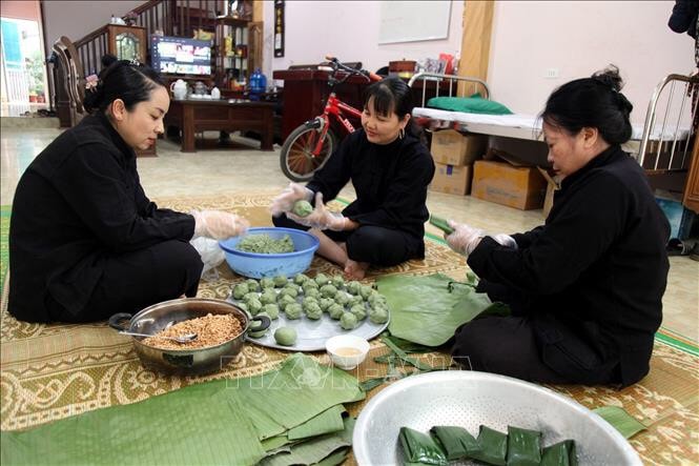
[INFO] the cardboard box at (509, 184) distance from lens (metres): 4.03
[INFO] camera range to the surface at (460, 118) (metres): 4.02
[INFO] the woman wearing white gloves at (575, 258) camera range (metres): 1.73
[INFO] depth of the black trousers at (523, 347) (metres): 1.85
[INFO] the stainless steel bowl at (179, 315) / the woman wearing white gloves at (575, 258) distance (metres): 1.05
[INFO] farther from lens, the surface at (315, 346) or the green sticky rice dough at (265, 244): green sticky rice dough at (265, 244)
[INFO] distance between the black trousers at (523, 347) and the cardboard box at (509, 184) (metres): 2.30
